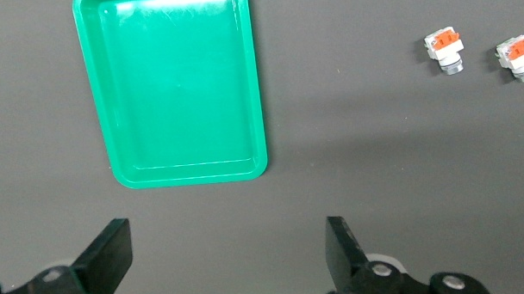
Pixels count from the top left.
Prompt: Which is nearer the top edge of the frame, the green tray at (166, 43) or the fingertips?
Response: The green tray at (166, 43) is nearer the top of the frame than the fingertips.

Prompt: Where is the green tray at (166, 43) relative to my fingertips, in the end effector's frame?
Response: Go 12.3 cm left, 14.1 cm up and 37.6 cm forward.

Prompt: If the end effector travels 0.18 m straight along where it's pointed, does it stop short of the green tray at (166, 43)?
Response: yes

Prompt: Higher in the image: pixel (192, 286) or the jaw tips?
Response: The jaw tips are higher in the image.

